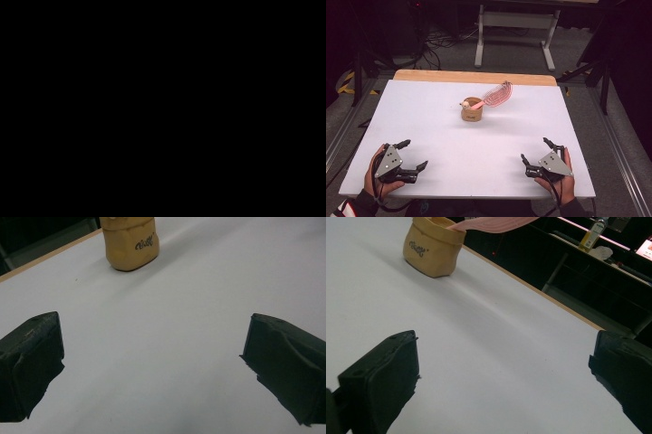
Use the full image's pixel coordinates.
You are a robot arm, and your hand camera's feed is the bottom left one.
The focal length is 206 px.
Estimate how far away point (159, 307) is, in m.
0.233
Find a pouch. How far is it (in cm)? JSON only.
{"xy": [130, 240], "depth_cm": 27.9}
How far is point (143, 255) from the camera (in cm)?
29.9
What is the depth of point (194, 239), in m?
0.351
